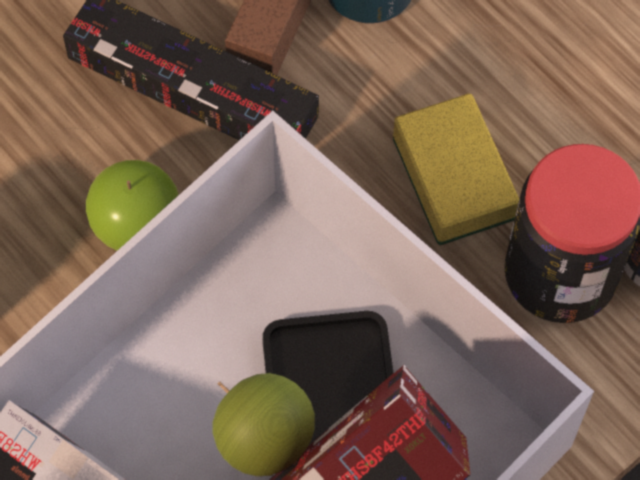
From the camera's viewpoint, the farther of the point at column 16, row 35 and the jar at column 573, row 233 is the point at column 16, row 35.
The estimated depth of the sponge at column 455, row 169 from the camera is 4.8 ft.
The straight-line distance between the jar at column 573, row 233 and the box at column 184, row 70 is 1.1 ft.
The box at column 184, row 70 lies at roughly 4.9 ft from the camera.
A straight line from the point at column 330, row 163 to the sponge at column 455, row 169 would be 0.4 ft long.
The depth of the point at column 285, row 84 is 4.8 ft.
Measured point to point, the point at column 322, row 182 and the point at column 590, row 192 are 0.6 ft apart.
